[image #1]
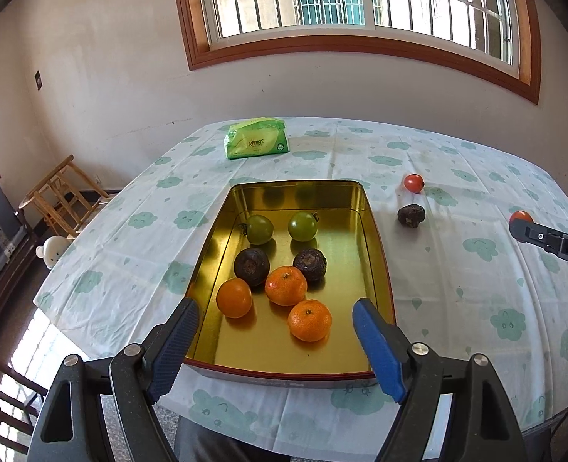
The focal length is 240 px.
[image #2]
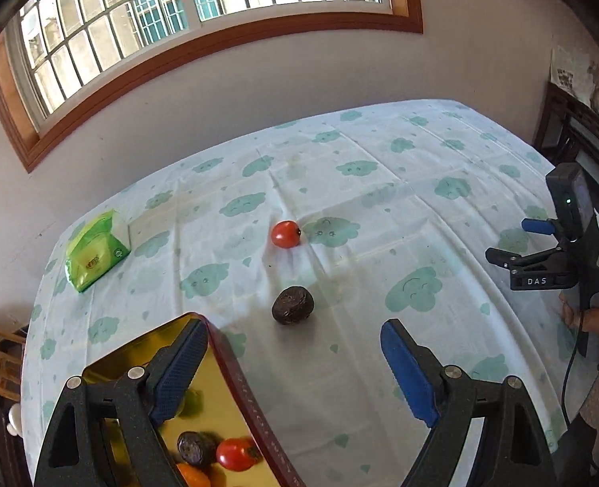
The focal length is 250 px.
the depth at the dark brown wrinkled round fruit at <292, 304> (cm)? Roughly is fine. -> around 21 centimeters
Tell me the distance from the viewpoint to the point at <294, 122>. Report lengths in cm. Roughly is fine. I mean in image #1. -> around 65 centimeters
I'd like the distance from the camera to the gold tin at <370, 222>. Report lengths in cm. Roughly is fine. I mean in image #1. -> around 26 centimeters
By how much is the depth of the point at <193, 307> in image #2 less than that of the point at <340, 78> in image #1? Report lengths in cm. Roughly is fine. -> 48 centimeters
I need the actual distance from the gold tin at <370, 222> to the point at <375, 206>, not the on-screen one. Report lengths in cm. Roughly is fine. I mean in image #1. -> around 9 centimeters
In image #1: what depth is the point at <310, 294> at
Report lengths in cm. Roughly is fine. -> around 24 centimeters
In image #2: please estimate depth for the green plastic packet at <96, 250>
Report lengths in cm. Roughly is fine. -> around 29 centimeters
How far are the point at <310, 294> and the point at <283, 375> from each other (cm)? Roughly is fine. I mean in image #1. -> around 11 centimeters
